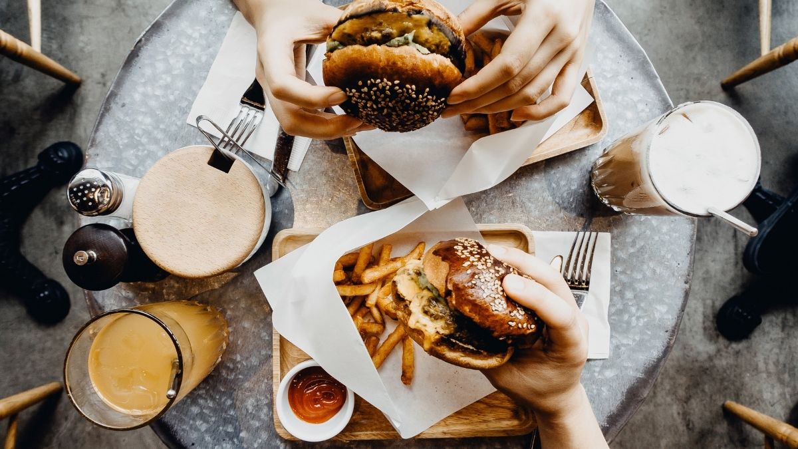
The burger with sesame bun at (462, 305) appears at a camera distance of 0.412 m.
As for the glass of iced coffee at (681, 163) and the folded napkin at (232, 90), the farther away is the folded napkin.
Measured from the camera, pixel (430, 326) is 0.421 m away.
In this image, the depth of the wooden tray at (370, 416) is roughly 0.524 m.
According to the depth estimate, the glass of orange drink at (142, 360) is 0.480 m from the camera.
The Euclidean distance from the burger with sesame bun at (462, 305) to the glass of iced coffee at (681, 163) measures 0.231 m.
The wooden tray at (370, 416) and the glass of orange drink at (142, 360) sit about 0.210 m from each other.
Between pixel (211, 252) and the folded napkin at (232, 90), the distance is 0.165 m.
